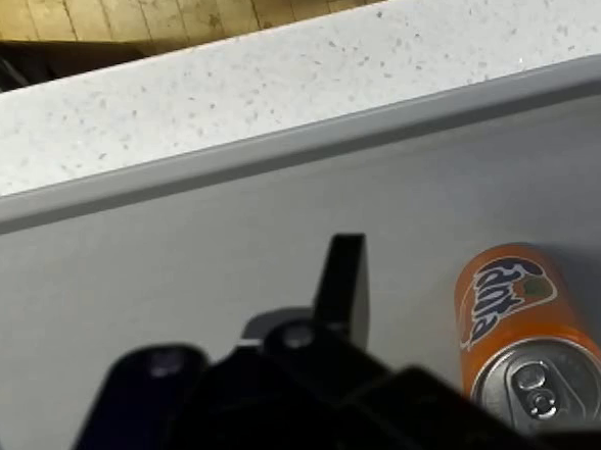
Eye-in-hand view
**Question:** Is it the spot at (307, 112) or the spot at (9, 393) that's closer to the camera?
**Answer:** the spot at (307, 112)

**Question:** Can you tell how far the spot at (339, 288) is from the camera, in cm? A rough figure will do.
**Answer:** 13 centimeters

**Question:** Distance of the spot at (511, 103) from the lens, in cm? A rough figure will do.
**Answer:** 33 centimeters

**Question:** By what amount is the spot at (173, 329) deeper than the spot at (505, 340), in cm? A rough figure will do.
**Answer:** 13 centimeters

